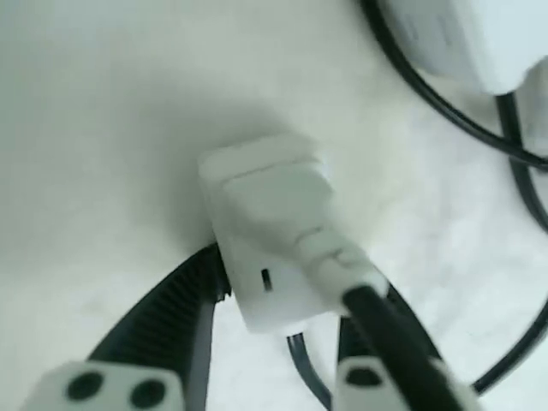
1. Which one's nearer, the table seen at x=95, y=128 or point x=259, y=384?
table seen at x=95, y=128
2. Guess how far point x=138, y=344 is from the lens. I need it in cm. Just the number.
8.5
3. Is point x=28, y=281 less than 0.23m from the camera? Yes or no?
yes
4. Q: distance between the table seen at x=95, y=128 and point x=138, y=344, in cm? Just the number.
5.2
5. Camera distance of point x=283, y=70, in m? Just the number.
0.094
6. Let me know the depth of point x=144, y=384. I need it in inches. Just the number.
2.9
